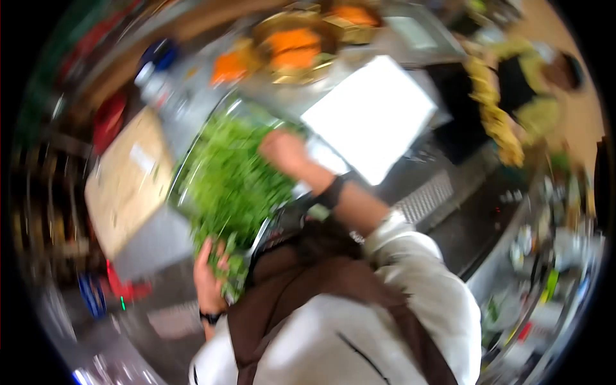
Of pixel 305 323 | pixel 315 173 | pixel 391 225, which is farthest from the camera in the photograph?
pixel 315 173

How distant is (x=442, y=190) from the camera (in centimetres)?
153.4

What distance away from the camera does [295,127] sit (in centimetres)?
52.1

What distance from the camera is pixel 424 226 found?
57.08 inches

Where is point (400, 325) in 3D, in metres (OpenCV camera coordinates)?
(0.088, 0.135, 0.141)

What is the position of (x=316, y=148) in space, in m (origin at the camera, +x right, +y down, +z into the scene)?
(0.018, -0.104, 0.533)

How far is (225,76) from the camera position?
0.524 m

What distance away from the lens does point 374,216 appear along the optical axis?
33.5cm

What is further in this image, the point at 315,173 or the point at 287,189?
the point at 287,189

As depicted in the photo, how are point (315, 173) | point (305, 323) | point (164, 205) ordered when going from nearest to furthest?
point (305, 323)
point (315, 173)
point (164, 205)

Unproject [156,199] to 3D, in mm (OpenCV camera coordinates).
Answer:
(-442, 39, 441)

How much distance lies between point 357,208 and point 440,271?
182 millimetres

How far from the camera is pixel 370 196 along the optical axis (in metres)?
0.357

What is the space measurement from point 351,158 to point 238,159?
0.954ft

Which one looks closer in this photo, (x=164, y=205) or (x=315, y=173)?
(x=315, y=173)

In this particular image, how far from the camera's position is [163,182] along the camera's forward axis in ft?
1.477

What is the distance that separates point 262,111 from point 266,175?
0.210 metres

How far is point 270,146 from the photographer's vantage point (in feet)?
1.297

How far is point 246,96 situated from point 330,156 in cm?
30.9

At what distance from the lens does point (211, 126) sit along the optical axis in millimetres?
478

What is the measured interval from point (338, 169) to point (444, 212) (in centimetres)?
154.7

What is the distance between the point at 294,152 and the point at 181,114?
0.425m
